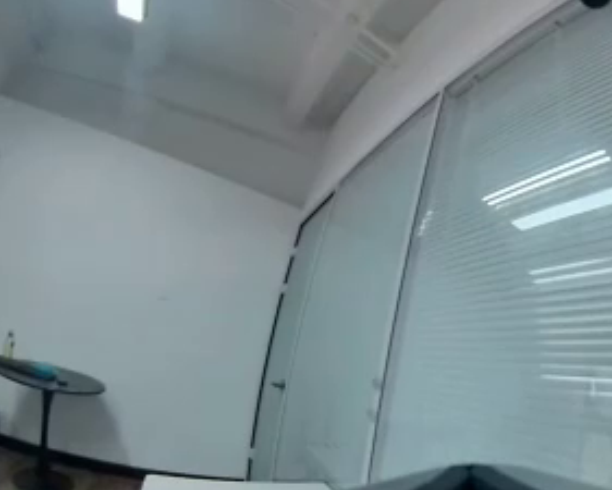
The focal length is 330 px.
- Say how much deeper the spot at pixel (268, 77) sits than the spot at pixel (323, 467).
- The depth gap between the spot at pixel (323, 467) and the farther spot at pixel (268, 77) is 215 cm.
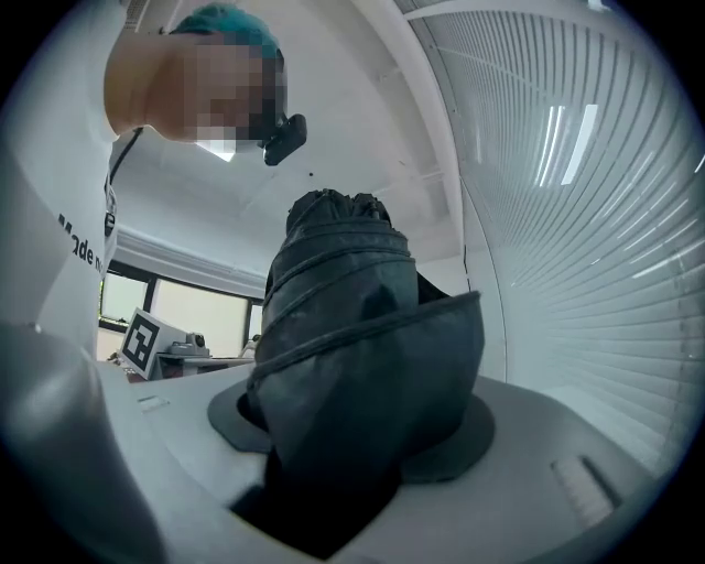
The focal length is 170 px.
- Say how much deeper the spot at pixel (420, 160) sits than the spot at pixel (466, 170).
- The depth gap between the spot at pixel (466, 170) and the farther spot at pixel (420, 160) is 117 cm.
